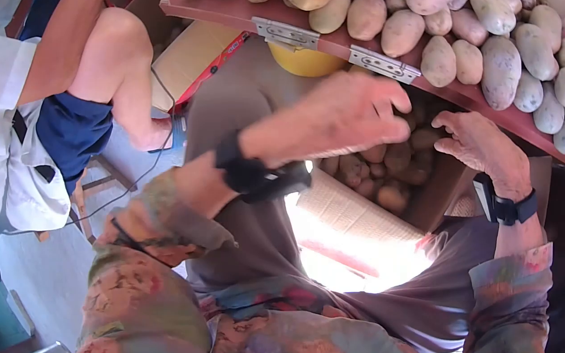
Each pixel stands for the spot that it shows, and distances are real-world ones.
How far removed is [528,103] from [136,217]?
505 mm

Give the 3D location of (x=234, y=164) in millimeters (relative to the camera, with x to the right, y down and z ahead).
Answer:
(-37, -8, 211)

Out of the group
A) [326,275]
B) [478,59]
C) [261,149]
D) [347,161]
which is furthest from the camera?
[326,275]

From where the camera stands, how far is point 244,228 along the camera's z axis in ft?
1.070

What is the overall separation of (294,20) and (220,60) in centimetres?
47.6

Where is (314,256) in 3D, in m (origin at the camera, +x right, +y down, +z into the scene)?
(0.081, 0.217, 0.722)

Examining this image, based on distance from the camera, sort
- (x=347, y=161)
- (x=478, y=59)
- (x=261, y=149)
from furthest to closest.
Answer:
(x=347, y=161) > (x=478, y=59) > (x=261, y=149)

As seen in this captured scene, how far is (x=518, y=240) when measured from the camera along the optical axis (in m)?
0.222

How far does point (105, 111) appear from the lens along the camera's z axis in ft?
1.234

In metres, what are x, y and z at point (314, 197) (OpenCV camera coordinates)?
(0.061, 0.040, 0.526)

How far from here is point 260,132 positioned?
0.206m

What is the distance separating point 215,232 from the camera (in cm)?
26.5

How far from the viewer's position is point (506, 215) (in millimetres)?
236

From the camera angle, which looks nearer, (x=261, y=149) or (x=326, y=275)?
(x=261, y=149)

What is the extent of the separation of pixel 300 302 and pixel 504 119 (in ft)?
1.357

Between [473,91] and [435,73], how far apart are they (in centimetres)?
9.2

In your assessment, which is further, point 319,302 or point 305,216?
point 305,216

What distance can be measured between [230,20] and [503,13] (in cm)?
40.0

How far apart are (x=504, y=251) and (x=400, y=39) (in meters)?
0.299

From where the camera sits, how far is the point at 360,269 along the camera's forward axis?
0.717m

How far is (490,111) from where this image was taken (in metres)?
0.332

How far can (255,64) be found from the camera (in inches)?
32.79

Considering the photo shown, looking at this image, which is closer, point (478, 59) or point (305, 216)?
point (478, 59)
